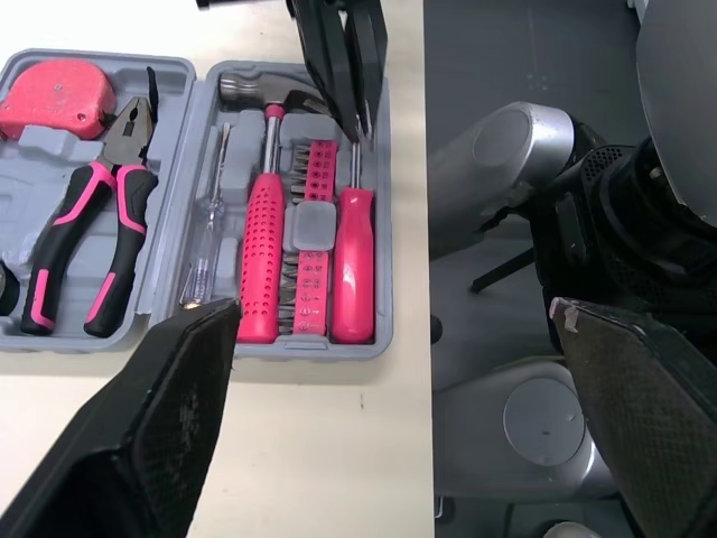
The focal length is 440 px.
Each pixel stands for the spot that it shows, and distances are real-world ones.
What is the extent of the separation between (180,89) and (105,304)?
0.158 meters

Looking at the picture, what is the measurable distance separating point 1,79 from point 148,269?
17.0cm

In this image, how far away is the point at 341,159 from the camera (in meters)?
0.274

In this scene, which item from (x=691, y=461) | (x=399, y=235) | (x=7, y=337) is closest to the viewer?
(x=691, y=461)

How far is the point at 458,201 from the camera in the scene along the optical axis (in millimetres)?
443

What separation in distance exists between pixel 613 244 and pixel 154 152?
0.324 metres

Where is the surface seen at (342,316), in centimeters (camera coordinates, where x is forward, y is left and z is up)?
(22.4, 1.0, -2.4)

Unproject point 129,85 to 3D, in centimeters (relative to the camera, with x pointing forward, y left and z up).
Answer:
(29.4, 15.6, 12.3)

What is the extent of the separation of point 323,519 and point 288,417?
0.050 metres

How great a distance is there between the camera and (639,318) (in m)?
0.077

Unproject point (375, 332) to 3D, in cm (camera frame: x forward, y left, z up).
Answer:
(22.8, -0.7, -3.2)

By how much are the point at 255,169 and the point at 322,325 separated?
10.7cm

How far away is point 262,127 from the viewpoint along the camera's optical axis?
0.275 m

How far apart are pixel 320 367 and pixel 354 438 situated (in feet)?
0.130

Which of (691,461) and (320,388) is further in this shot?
(320,388)

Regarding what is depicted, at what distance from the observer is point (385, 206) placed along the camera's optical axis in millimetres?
260

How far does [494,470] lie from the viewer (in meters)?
0.317

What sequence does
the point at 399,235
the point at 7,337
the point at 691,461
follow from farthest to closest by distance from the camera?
the point at 399,235 → the point at 7,337 → the point at 691,461

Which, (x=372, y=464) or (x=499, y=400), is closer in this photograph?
(x=372, y=464)

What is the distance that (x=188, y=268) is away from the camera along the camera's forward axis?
23.7 cm

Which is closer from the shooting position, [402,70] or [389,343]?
[389,343]

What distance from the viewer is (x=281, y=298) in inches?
9.23

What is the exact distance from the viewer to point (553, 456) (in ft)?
0.927
